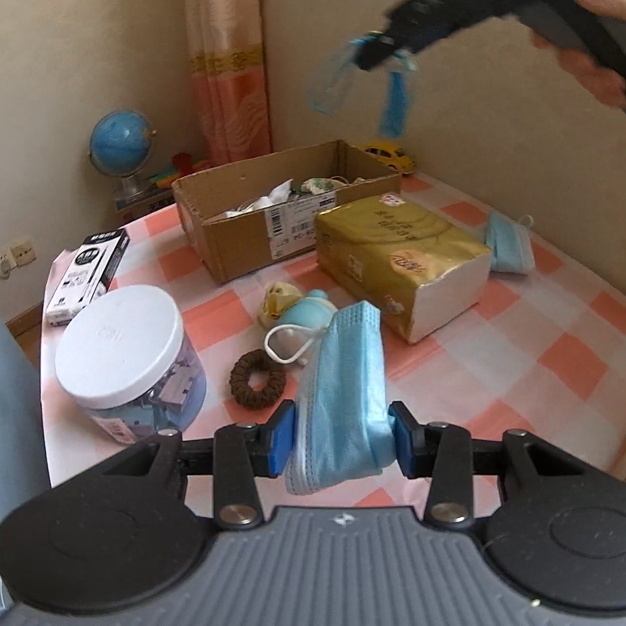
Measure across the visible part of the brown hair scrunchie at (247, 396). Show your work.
Real span ≈ 4.0 cm
Edge pixels: (238, 403), (274, 360)
Apparent span = √((274 - 238)² + (403 - 360)²) = 56 px
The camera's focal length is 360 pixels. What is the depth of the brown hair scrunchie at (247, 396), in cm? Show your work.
Distance from the camera = focal length × real span / apparent span = 360 × 4.0 / 56 = 25.7 cm
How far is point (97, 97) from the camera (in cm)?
77.3
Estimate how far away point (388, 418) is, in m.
0.130
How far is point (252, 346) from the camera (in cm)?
28.3
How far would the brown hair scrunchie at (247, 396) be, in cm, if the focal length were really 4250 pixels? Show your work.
Distance from the camera = focal length × real span / apparent span = 4250 × 4.0 / 56 = 303.6 cm
